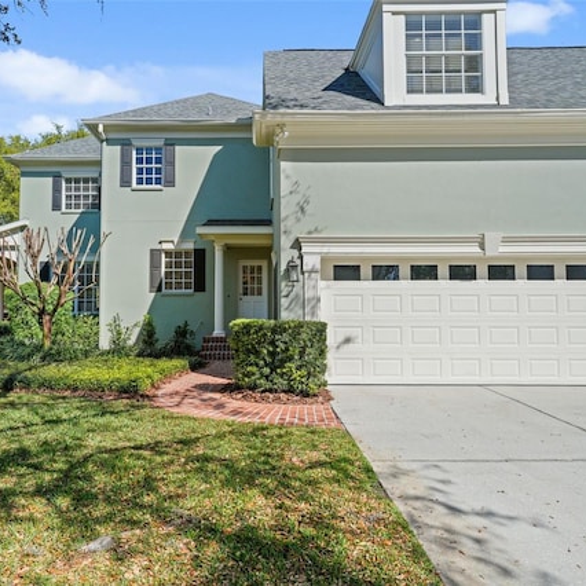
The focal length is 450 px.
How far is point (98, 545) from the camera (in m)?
2.617
